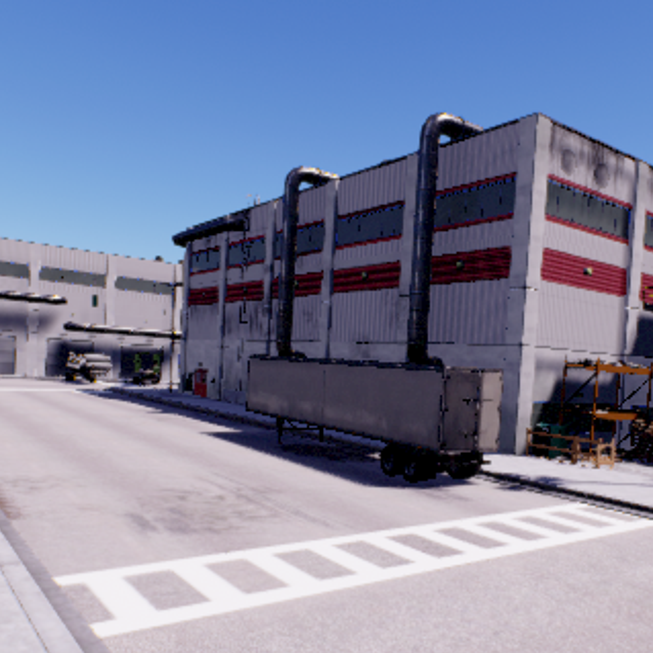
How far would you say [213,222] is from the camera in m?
55.1

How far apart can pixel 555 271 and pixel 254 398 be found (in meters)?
15.7

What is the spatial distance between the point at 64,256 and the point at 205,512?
7206 cm

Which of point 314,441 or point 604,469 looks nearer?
point 604,469

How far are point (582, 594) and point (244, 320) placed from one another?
43074 millimetres

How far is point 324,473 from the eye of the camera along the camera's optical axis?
74.3 feet

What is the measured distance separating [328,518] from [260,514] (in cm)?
168

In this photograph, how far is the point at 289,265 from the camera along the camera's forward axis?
43.5m

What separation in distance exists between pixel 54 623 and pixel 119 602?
159 cm

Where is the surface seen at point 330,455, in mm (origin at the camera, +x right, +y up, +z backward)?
(282, -5460, -27283)

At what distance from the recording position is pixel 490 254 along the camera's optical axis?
99.4 ft

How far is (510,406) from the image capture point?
28001 millimetres

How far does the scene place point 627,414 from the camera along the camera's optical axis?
95.7ft

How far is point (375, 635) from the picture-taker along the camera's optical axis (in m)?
9.01

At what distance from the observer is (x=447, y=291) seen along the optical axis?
32.6 m

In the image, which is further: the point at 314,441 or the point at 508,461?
the point at 314,441

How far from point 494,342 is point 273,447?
11.0m

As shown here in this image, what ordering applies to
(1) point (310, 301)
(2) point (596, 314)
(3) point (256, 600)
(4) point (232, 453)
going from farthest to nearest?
(1) point (310, 301)
(2) point (596, 314)
(4) point (232, 453)
(3) point (256, 600)

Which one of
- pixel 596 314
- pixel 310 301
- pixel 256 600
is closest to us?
pixel 256 600

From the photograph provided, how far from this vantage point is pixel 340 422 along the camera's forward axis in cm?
2576

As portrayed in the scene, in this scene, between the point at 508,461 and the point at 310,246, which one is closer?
the point at 508,461

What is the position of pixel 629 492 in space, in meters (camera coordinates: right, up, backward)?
(9.82, -5.36, -19.59)

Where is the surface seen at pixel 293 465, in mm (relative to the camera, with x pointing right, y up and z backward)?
(-1098, -5199, -24219)
